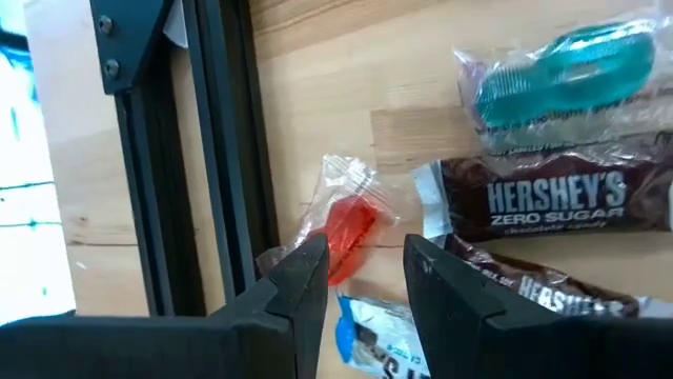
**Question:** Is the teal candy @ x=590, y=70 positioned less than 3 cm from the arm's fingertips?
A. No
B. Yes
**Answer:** A. No

